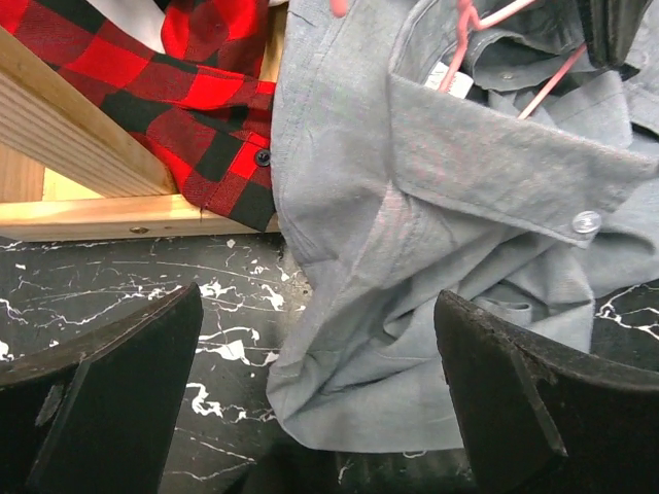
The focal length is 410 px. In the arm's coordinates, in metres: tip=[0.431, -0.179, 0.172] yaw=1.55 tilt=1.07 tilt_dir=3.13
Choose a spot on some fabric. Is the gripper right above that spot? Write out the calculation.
Fabric: at (196, 105)
Where the gripper would land: (320, 309)
Gap right in the picture ≈ -0.086 m
Gap up in the picture ≈ 0.138 m
Picture right, in the arm's axes = (cos(yaw), sin(yaw)) = (cos(1.55), sin(1.55)) = (0.021, 1.000)
Picture up, in the arm's axes = (-sin(yaw), cos(yaw)) = (-1.000, 0.021)
Move = gap right × picture right + gap up × picture up = -0.086 × (0.021, 1.000) + 0.138 × (-1.000, 0.021) = (-0.140, -0.083) m
Target = tip + move = (0.431, -0.179) + (-0.140, -0.083) = (0.291, -0.262) m
Distance to move = √((-0.140)² + (-0.083)²) = 0.163 m
Lined up (within 0.02 m)? 0.163 ≥ 0.02, so no
